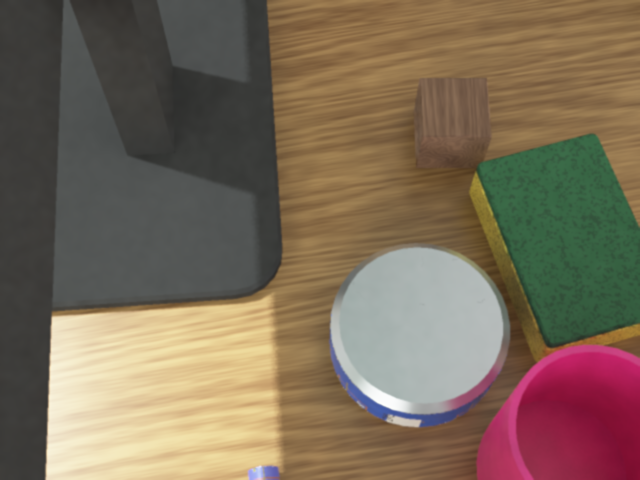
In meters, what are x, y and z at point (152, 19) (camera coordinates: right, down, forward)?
(-0.080, -0.105, 0.470)

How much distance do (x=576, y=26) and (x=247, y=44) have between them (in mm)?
191

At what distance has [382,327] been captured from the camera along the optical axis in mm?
461

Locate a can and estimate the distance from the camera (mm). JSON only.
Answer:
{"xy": [418, 334], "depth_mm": 459}

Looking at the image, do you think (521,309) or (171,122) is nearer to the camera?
(521,309)

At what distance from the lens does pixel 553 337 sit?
18.20 inches

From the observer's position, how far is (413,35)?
568mm

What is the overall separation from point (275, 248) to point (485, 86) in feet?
0.454

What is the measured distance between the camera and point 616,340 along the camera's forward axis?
490 millimetres

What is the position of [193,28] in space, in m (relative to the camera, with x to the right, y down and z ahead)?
(-0.072, -0.120, 0.557)

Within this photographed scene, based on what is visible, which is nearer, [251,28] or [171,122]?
[171,122]

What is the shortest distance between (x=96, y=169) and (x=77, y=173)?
0.40 inches

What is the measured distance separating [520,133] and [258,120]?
144mm

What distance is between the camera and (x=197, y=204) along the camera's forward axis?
513 mm

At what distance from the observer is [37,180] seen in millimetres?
337

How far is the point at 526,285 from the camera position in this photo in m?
0.473

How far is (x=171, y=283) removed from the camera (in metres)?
0.496

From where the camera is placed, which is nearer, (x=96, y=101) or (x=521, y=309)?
(x=521, y=309)

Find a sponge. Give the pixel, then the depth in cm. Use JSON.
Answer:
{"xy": [562, 243], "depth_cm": 48.1}
